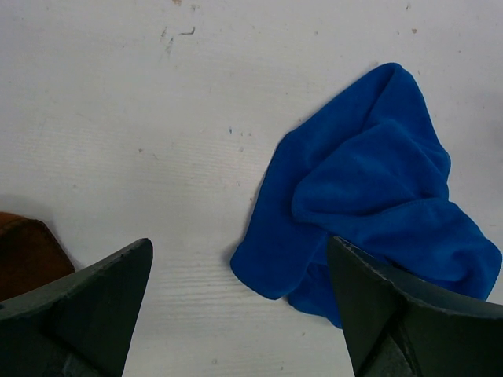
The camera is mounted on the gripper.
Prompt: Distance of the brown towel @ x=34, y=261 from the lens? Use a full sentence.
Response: Along the camera's viewing axis, the brown towel @ x=34, y=261 is 208 millimeters out.

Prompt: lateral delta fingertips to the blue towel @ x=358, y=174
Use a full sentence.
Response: The arm's lateral step to align the jaws with the blue towel @ x=358, y=174 is 96 millimeters right.

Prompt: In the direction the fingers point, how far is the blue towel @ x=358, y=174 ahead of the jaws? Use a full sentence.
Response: Along the gripper's pointing direction, the blue towel @ x=358, y=174 lies ahead of the fingertips by 103 millimeters.

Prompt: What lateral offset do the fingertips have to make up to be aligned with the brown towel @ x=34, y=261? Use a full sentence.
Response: The lateral move that lines the hand up with the brown towel @ x=34, y=261 is 144 millimeters left.

